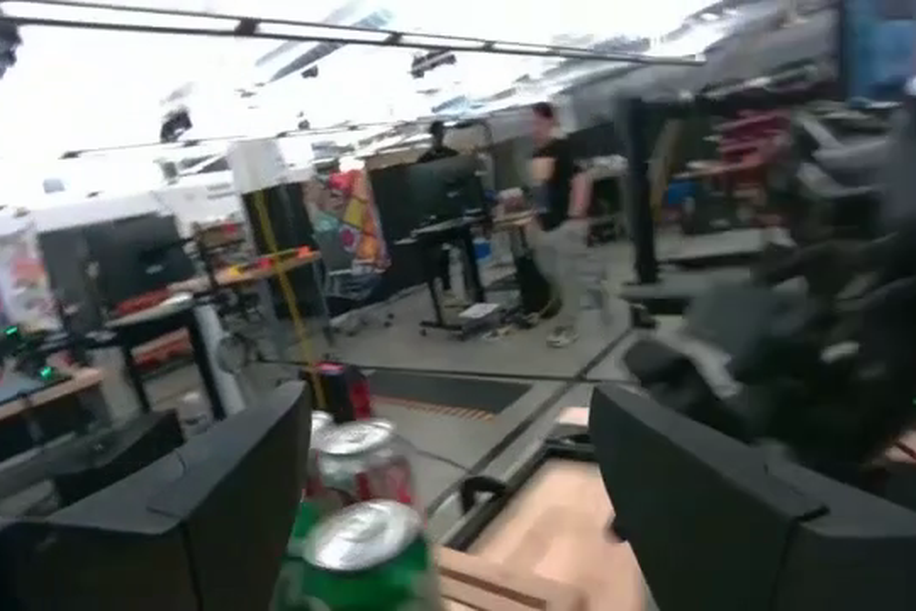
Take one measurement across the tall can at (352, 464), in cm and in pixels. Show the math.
Real span ≈ 6.2 cm
Edge pixels: (320, 467), (408, 461)
Span in pixels = √((408 - 320)² + (467 - 461)²) = 88 px
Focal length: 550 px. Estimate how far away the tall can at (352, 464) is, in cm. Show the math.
Depth = focal length · real span / span in pixels = 550 · 6.2 / 88 = 38.8 cm
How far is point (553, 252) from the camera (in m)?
4.485
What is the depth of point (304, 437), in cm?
10.0
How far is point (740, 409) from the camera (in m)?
0.247
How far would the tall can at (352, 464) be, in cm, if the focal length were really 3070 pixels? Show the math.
Depth = focal length · real span / span in pixels = 3070 · 6.2 / 88 = 216.3 cm
